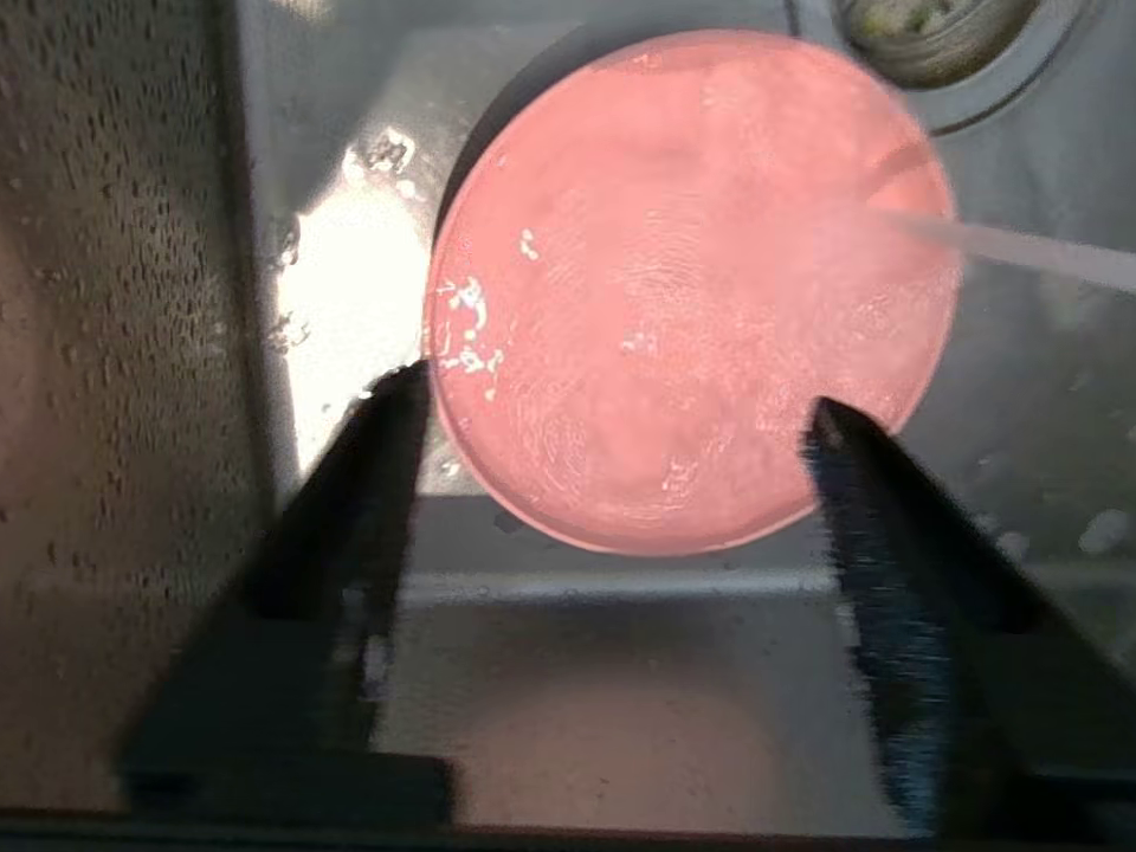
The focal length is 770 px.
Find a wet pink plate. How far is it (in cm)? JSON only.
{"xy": [676, 291], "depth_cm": 28.2}
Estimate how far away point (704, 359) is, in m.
0.293
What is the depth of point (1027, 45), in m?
0.284
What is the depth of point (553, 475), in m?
0.298
